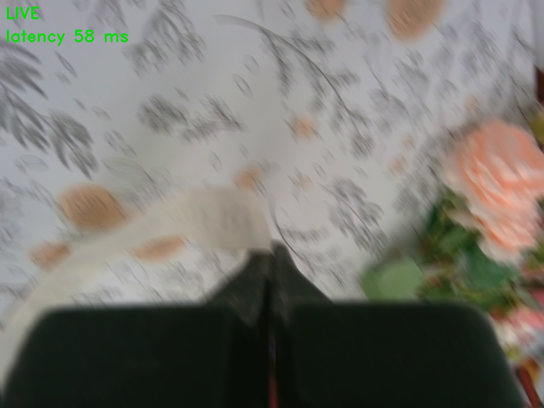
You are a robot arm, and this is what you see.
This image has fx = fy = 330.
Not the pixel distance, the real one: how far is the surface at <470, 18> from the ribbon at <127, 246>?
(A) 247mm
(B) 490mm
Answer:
A
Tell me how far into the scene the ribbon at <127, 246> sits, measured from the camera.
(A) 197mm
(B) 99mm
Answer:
A
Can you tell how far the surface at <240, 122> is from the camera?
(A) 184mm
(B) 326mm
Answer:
A
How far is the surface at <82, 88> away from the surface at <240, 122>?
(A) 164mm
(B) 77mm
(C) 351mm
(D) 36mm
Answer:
B
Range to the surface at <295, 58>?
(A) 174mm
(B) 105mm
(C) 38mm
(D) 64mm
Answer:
A
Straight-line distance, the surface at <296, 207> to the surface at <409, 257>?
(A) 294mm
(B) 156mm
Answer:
B
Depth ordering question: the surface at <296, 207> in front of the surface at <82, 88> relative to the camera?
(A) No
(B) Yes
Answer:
A
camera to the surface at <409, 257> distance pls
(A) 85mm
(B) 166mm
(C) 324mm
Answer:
C
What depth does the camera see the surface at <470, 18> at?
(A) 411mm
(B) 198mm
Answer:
B
